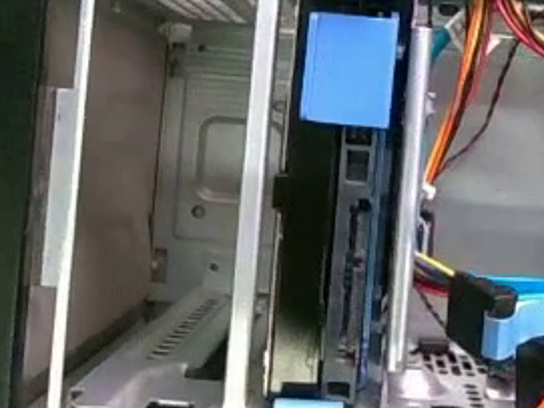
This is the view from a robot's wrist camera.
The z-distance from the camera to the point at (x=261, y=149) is 0.195 m.
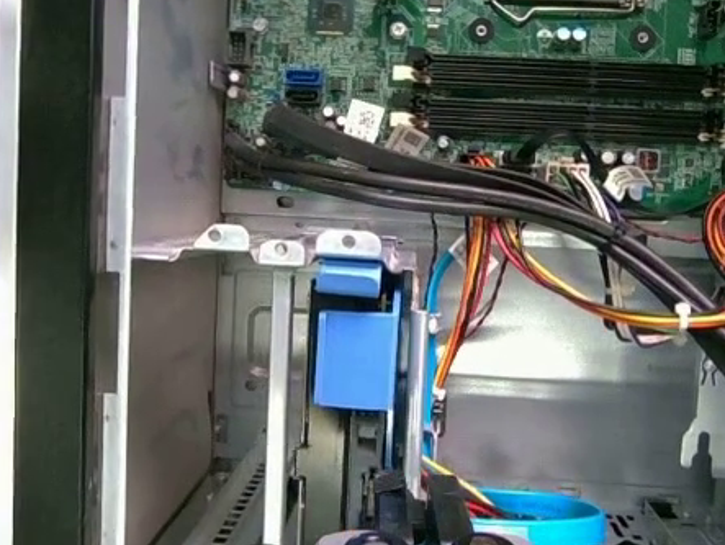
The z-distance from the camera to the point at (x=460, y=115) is 0.298 m.
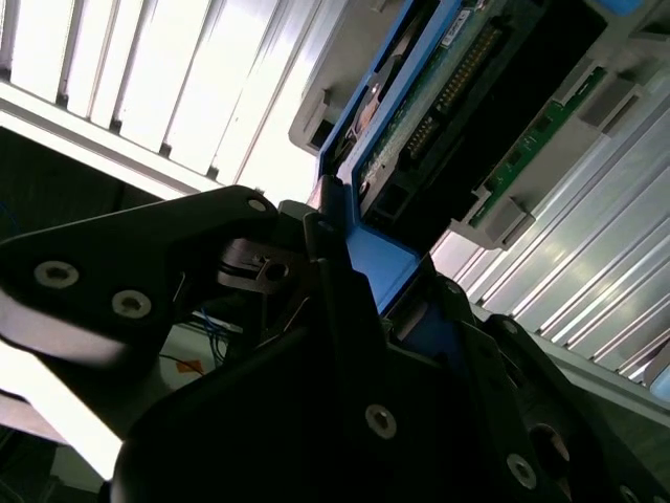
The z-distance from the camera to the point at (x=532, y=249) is 0.373 m.
